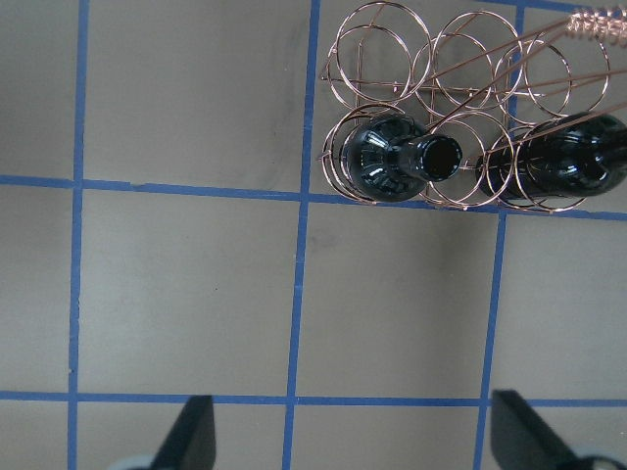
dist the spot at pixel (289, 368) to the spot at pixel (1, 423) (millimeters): 326
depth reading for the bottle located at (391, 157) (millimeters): 330
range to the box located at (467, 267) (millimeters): no box visible
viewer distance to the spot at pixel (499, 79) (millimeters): 522
